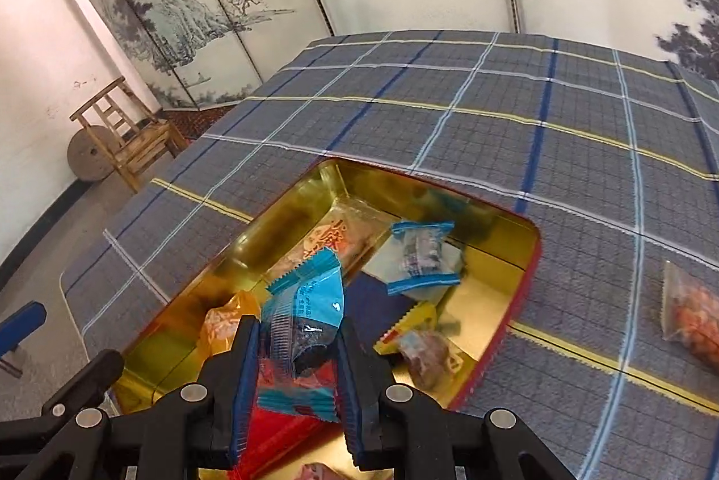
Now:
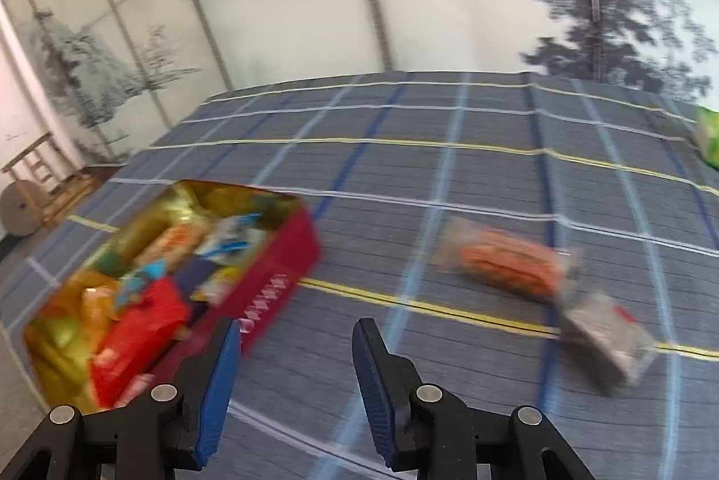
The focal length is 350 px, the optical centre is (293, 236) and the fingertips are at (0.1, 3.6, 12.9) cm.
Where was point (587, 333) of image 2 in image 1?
out of view
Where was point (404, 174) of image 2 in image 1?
[599, 182]
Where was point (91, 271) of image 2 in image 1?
[208, 279]
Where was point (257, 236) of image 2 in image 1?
[453, 258]
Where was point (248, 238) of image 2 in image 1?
[447, 263]
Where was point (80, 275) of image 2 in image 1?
[195, 283]
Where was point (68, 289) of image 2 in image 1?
[178, 302]
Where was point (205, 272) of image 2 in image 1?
[394, 310]
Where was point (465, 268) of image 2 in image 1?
[680, 335]
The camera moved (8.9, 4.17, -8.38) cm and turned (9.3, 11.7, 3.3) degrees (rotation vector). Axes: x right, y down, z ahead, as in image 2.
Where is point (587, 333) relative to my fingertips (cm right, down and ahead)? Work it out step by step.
Match in image 1: out of view, so can't triangulate
Depth ≈ 13.5 cm
Right of the camera ≈ 16.1 cm
Down from the camera ≈ 5.3 cm
From the fingertips = (right, down, depth) - fingertips = (16.1, 5.3, 13.5) - (0.1, 3.6, 12.9) = (16.0, 1.7, 0.6) cm
Between the fingers? no
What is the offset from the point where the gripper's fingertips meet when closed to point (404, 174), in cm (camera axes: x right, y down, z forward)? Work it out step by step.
Match in image 1: (599, 182)
Lens distortion: too large to triangulate
Depth ≈ 33.6 cm
Right of the camera ≈ 11.2 cm
Down from the camera ≈ -6.2 cm
From the fingertips = (right, down, depth) - fingertips = (11.2, -6.2, 33.6) - (0.1, 3.6, 12.9) = (11.1, -9.8, 20.7) cm
Between the fingers? no
